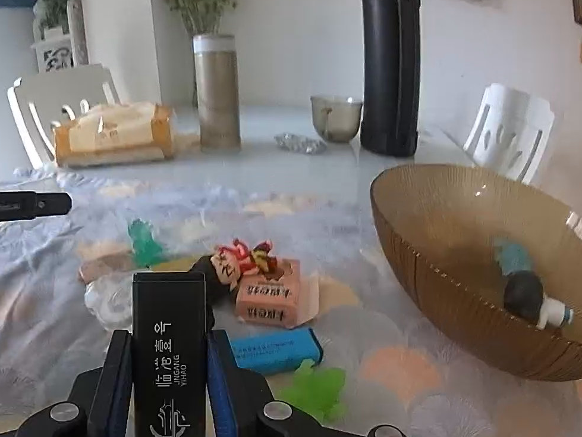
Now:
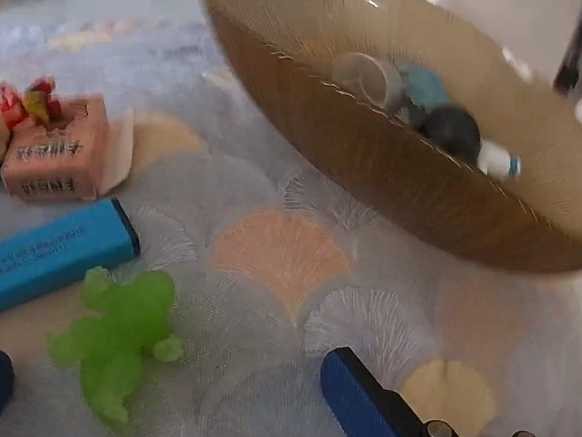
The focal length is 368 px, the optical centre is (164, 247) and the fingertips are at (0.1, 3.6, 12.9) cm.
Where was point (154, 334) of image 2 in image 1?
[332, 399]
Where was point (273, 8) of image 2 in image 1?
[412, 201]
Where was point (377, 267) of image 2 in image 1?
[460, 385]
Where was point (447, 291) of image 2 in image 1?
[506, 402]
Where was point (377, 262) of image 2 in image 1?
[460, 382]
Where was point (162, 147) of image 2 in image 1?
[335, 300]
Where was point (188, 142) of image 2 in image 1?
[351, 300]
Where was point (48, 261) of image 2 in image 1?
[273, 356]
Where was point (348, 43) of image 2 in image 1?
[462, 227]
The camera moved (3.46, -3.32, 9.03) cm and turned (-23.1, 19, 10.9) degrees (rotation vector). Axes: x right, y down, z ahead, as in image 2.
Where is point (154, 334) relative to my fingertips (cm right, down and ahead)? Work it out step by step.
In image 1: (332, 399)
Lens distortion: too large to triangulate
Depth ≈ 11.2 cm
Right of the camera = (x - centre x) * depth / focal length = (154 - 164) * 11.2 / 368 = -0.3 cm
Down from the camera = (y - centre y) * depth / focal length = (334 - 247) * 11.2 / 368 = 2.6 cm
Offset = (right, down, depth) - fingertips = (-0.3, 2.6, 11.2) - (0.1, 3.6, 12.9) = (-0.4, -1.0, -1.7) cm
Between the fingers? maybe
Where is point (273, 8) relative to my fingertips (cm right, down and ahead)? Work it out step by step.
In image 1: (412, 201)
Lens distortion: too large to triangulate
Depth ≈ 20.1 cm
Right of the camera ≈ 7.3 cm
Down from the camera ≈ -16.1 cm
Offset = (right, down, depth) - fingertips = (7.3, -16.1, 20.1) - (0.1, 3.6, 12.9) = (7.2, -19.7, 7.2) cm
Between the fingers? no
